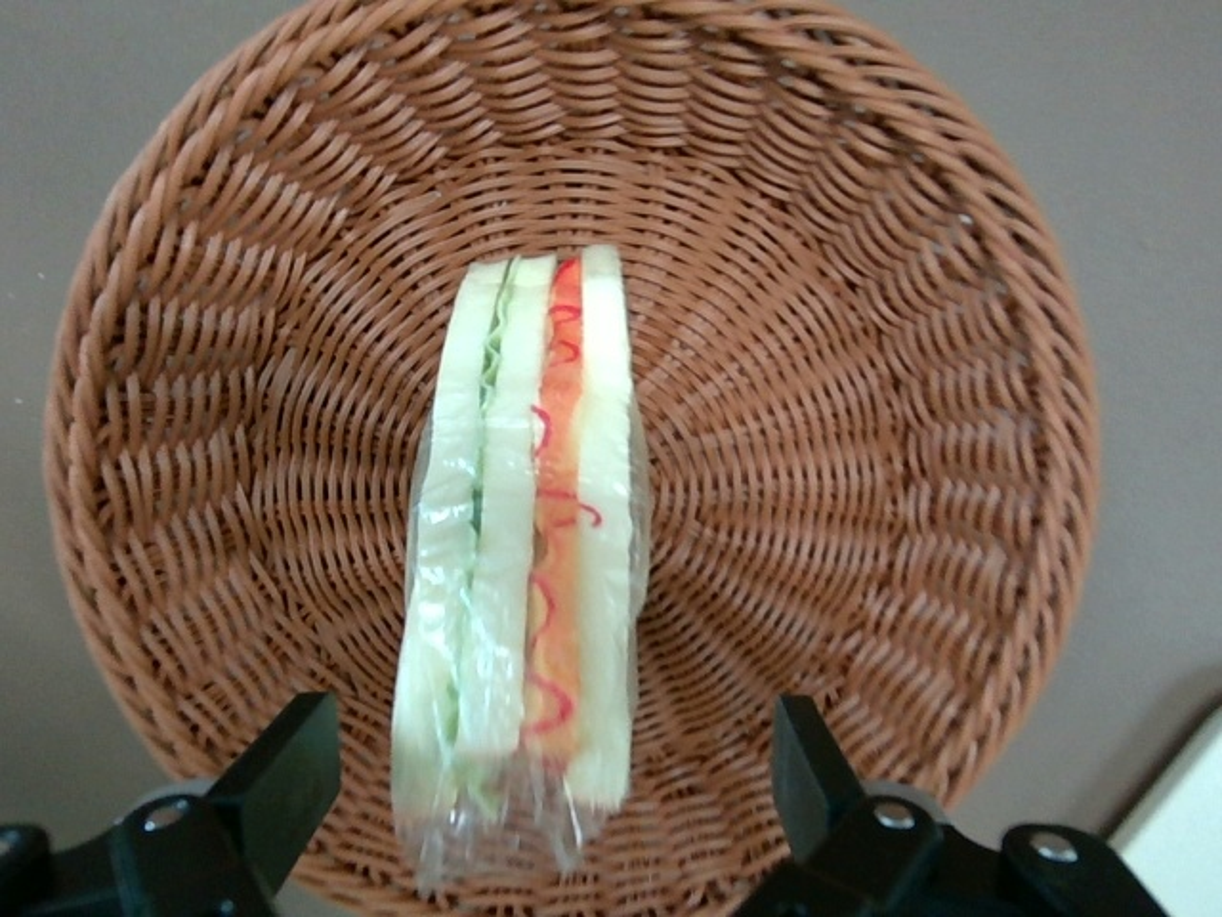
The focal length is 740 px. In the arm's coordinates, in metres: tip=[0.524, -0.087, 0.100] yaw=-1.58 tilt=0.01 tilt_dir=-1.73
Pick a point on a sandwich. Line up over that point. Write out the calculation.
Sandwich: pixel (526, 574)
Going straight down, the gripper lands at: (561, 705)
Gap right in the picture ≈ -0.006 m
Gap up in the picture ≈ 0.030 m
Picture right, in the arm's axes = (cos(yaw), sin(yaw)) = (cos(-1.58), sin(-1.58)) = (-0.009, -1.000)
Picture up, in the arm's axes = (-sin(yaw), cos(yaw)) = (1.000, -0.009)
Move = gap right · picture right + gap up · picture up = -0.006 · (-0.009, -1.000) + 0.030 · (1.000, -0.009) = (0.030, 0.006) m
Goal = tip + move = (0.524, -0.087) + (0.030, 0.006) = (0.554, -0.081) m
Length of the move = √(0.030² + 0.006²) = 0.031 m
Lined up before moving (within 0.02 m)? 0.031 ≥ 0.02, so no
